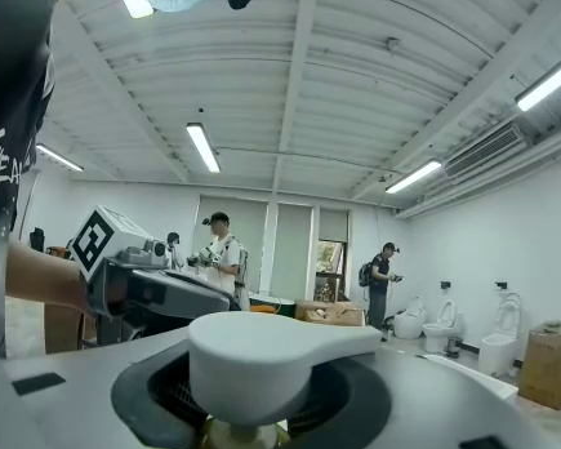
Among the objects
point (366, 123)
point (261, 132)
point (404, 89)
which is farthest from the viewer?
point (261, 132)

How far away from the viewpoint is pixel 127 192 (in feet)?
13.114

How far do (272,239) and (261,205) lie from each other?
81.0cm

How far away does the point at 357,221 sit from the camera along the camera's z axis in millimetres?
4392

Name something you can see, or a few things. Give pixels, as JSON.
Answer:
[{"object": "bottle", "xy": [241, 448]}]

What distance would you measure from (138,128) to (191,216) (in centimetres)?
230.4

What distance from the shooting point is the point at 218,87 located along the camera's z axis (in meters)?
1.787

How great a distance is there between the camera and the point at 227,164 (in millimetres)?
3562

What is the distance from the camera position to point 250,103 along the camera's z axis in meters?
2.053

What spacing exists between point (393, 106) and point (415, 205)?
2.476 meters

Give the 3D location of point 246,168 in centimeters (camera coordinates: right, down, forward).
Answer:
(-63.9, -110.1, 367.8)

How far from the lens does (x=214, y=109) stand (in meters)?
2.124

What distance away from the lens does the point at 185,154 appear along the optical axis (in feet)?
10.398

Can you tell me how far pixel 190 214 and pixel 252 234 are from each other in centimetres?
148.4

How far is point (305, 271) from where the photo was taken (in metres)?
4.230

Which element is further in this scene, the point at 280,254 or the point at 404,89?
the point at 280,254

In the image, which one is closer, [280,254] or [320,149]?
[320,149]

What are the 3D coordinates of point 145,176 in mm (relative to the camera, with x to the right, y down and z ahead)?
(-3183, -1187, 3895)
